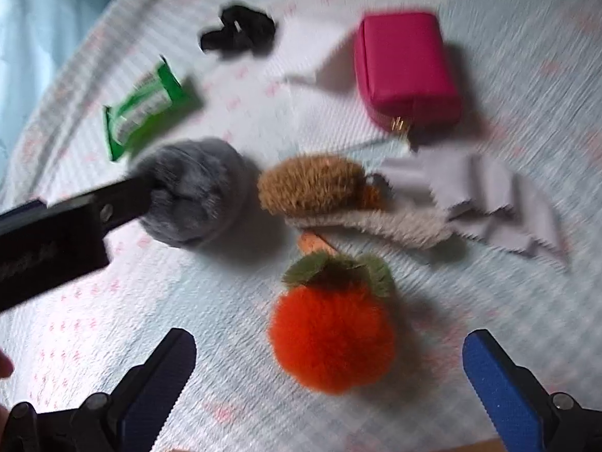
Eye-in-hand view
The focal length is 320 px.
Along the camera's depth axis, is the orange fluffy fruit plush farther or closer than the green packet? Answer in JSON. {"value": "closer"}
Looking at the frame, which way is the orange fluffy fruit plush from the pink pouch, up or down? Answer in JSON. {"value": "down"}
answer left or right: which way must the pink pouch move to be horizontally centred in the image? Answer in JSON. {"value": "left"}
